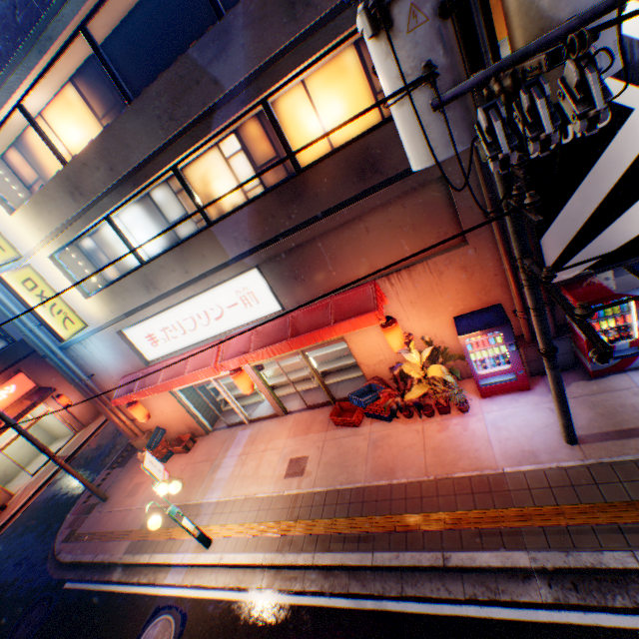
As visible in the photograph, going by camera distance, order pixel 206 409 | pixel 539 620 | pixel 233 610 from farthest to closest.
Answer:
pixel 206 409, pixel 233 610, pixel 539 620

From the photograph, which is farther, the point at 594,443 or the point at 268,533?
the point at 268,533

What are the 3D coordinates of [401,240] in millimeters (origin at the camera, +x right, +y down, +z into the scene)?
(1978, -1906, 7672)

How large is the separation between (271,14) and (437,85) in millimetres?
4613

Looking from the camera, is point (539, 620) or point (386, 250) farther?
point (386, 250)

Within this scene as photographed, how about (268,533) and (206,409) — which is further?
(206,409)

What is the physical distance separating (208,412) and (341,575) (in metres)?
8.75

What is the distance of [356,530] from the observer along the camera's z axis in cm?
694

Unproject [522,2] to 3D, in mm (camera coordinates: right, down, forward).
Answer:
(1817, -2835, 2857)

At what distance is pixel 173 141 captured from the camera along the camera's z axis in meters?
7.32

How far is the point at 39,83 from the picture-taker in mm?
7465

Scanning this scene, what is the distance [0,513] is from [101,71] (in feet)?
70.8

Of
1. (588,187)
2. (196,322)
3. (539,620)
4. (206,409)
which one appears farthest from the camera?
(206,409)

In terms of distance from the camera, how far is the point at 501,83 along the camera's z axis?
216 centimetres

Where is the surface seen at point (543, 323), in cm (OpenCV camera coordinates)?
(361, 7, 515)

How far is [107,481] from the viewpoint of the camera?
551 inches

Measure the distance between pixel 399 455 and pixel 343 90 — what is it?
8.61 meters

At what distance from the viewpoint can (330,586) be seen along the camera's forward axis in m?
6.48

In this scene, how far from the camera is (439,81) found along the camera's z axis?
316cm

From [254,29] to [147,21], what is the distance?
123 inches

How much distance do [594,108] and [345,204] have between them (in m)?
5.19

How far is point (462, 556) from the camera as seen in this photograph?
18.6 ft

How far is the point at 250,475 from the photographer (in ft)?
32.8
